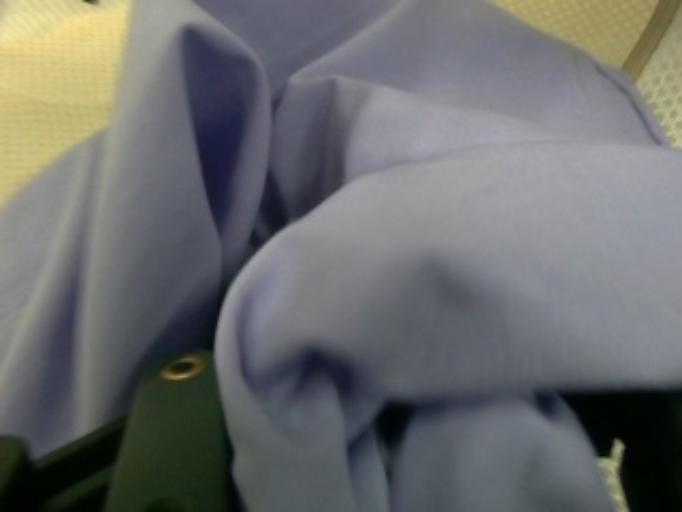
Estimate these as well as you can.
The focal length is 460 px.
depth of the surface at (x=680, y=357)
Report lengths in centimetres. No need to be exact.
I'd estimate 6cm.
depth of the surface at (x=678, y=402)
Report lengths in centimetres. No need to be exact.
I'd estimate 6cm.
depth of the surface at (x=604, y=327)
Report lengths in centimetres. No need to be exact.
I'd estimate 6cm.
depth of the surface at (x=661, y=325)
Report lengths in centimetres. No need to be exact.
I'd estimate 6cm.
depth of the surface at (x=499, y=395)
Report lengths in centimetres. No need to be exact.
I'd estimate 6cm.
